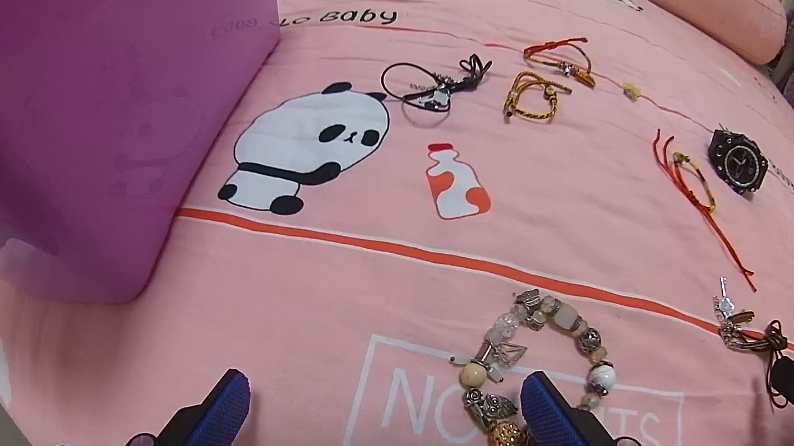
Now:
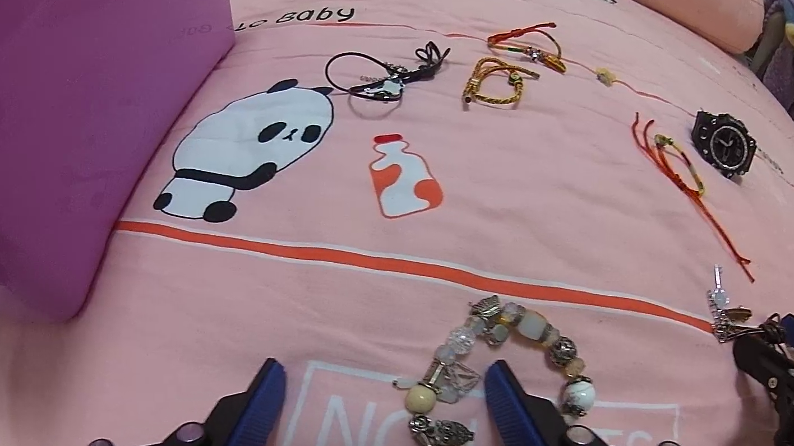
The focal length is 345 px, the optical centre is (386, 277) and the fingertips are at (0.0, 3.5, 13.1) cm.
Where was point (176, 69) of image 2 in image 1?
[231, 64]
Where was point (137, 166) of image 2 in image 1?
[196, 156]
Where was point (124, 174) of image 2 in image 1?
[182, 163]
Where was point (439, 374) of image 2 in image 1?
[489, 353]
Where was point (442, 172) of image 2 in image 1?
[488, 181]
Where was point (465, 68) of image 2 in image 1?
[505, 81]
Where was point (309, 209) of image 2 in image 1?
[373, 207]
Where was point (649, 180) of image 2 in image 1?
[665, 195]
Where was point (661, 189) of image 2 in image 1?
[675, 204]
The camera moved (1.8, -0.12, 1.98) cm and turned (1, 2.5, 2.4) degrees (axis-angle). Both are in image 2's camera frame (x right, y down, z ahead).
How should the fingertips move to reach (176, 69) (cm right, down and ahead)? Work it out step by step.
In image 1: (231, 64)
Lens distortion: too large to triangulate
Estimated depth ≈ 16.8 cm
Right of the camera ≈ -14.1 cm
Down from the camera ≈ -14.0 cm
Offset = (right, down, depth) - fingertips = (-14.1, -14.0, 16.8) - (0.0, 3.5, 13.1) = (-14.1, -17.5, 3.7) cm
Between the fingers? no
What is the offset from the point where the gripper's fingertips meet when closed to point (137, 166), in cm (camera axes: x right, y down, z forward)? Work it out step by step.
In image 1: (196, 156)
Lens distortion: too large to triangulate
Estimated depth ≈ 15.3 cm
Right of the camera ≈ -14.4 cm
Down from the camera ≈ -6.4 cm
Offset = (right, down, depth) - fingertips = (-14.4, -6.4, 15.3) - (0.0, 3.5, 13.1) = (-14.4, -9.9, 2.2) cm
Between the fingers? no
